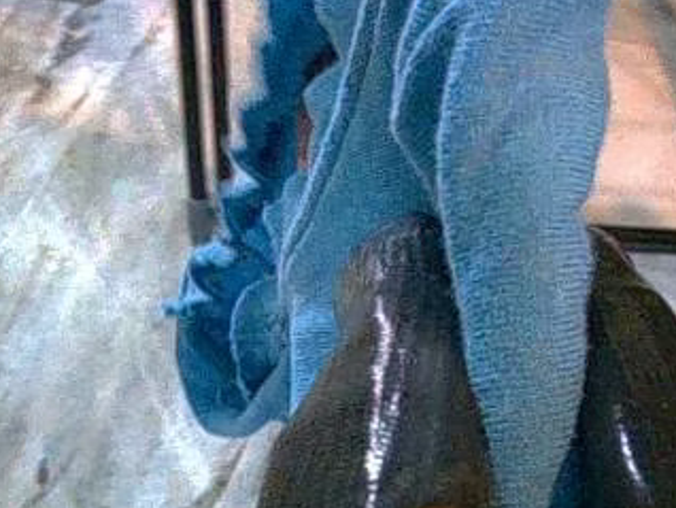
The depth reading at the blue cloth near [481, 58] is 0.067 metres.
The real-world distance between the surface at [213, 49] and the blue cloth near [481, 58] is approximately 0.675 metres.
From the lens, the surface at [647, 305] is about 0.070 metres away.
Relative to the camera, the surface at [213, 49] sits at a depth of 0.715 metres.
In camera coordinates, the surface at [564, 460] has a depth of 0.063 metres.
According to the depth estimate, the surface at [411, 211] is 0.093 metres from the camera.
